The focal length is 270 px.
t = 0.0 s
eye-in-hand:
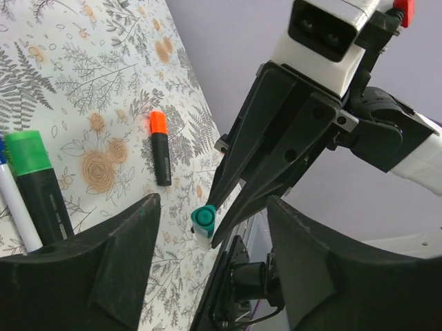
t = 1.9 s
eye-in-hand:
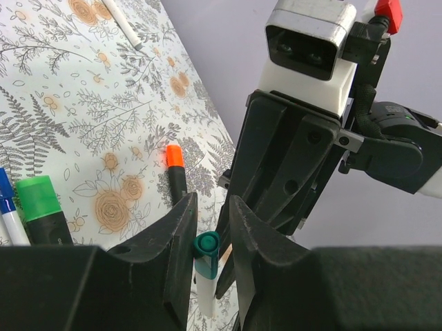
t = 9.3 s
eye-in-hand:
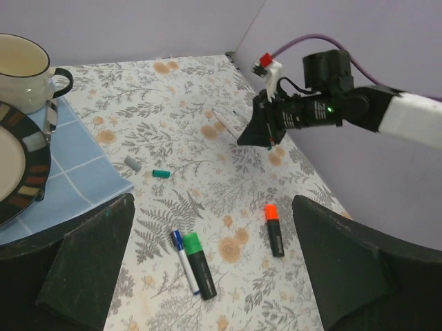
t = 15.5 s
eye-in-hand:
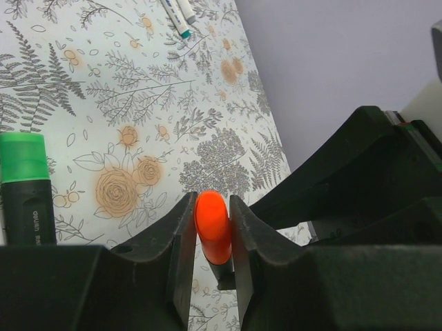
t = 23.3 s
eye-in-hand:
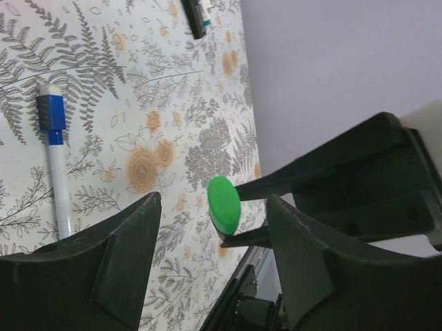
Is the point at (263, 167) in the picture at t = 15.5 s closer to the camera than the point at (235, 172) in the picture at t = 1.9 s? no
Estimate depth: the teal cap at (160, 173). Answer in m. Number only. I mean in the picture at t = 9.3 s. 0.492
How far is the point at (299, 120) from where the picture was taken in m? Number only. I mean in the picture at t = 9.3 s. 0.470
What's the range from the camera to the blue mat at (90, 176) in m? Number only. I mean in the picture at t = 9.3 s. 0.434
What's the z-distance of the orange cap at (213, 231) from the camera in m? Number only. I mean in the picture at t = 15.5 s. 0.121
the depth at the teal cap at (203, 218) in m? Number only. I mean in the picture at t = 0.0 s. 0.131
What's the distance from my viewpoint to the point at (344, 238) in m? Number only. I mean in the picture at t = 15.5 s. 0.133
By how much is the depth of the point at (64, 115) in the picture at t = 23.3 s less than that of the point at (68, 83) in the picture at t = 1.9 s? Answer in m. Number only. 0.105
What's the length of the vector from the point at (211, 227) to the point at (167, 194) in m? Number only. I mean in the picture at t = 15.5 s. 0.166
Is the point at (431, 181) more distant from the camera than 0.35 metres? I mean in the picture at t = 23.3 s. no
